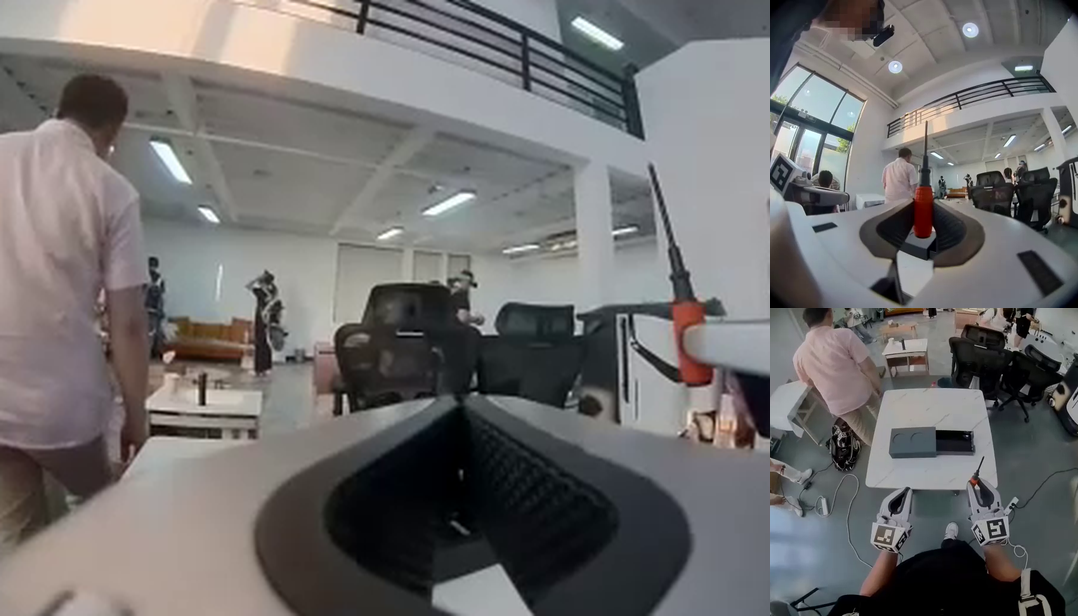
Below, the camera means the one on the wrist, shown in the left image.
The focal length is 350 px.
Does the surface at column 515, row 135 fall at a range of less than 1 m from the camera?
no
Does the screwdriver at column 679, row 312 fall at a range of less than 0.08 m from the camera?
no
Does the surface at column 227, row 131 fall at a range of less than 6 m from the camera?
yes
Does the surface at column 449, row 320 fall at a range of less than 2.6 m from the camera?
yes
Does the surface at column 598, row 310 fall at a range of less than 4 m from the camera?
yes
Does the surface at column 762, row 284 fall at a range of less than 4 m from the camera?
yes
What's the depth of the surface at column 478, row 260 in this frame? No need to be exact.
5.6 m
